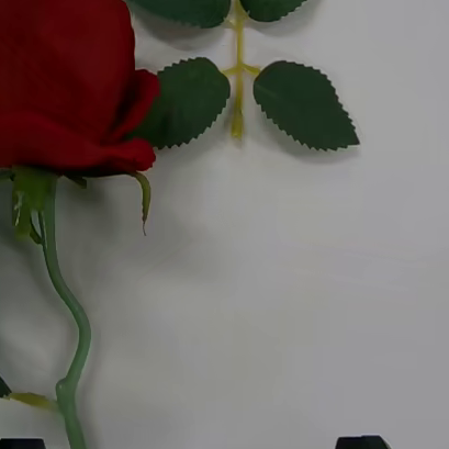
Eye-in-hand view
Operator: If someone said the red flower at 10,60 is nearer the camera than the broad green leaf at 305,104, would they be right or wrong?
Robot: right
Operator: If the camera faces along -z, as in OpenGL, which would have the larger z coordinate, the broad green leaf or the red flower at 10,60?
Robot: the red flower
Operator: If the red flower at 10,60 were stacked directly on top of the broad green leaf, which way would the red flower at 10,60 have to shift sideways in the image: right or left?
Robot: right
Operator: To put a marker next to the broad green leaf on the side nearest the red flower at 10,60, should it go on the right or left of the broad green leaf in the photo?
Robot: left
